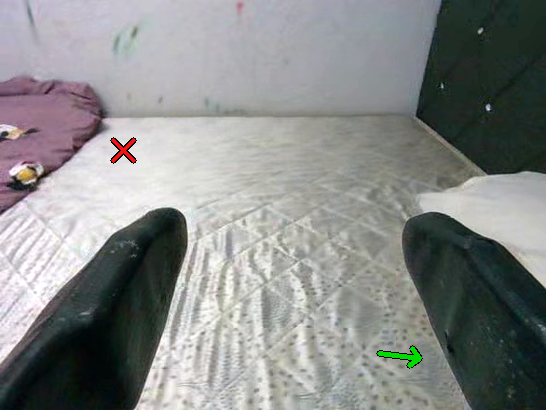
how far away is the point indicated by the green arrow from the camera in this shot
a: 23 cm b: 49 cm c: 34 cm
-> b
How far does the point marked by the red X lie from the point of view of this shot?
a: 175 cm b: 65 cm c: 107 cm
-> c
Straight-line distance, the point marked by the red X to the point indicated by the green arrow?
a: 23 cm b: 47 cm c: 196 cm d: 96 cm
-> d
